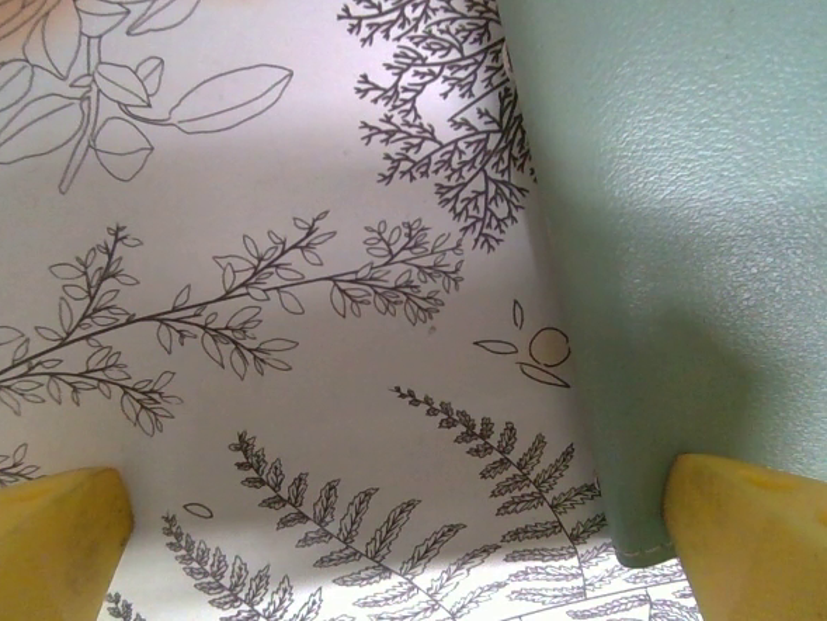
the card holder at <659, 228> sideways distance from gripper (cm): 4.0 right
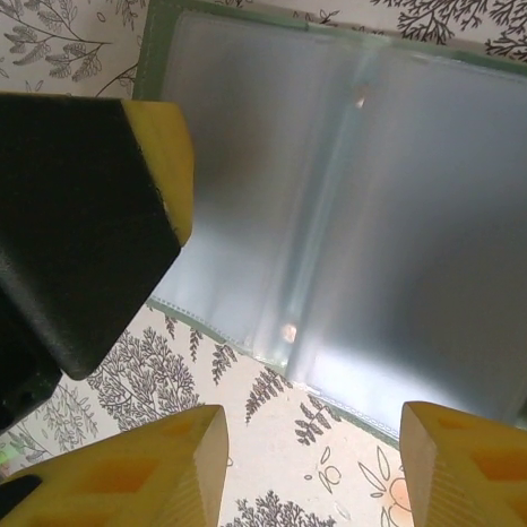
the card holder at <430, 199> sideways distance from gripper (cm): 3.1 right
